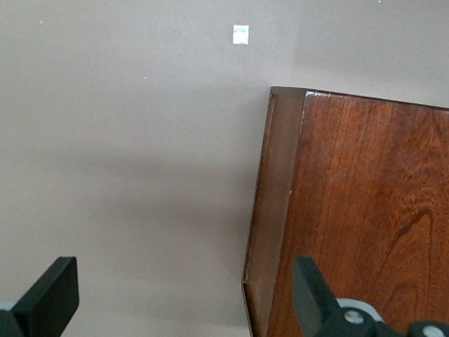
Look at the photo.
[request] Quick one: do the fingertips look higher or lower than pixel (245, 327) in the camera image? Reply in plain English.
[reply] In the camera image, the fingertips appear higher than pixel (245, 327).
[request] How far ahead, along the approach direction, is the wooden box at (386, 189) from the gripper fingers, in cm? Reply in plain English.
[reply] Looking down the gripper's axis, the fingertips are behind the wooden box at (386, 189) by 23.5 centimetres.
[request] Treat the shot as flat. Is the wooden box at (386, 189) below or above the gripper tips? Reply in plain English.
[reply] In the shot, the wooden box at (386, 189) is above the gripper tips.
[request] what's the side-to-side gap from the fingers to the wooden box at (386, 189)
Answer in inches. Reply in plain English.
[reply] Lining my fingers up with the wooden box at (386, 189) takes a sideways move of 8.1 inches to the right.
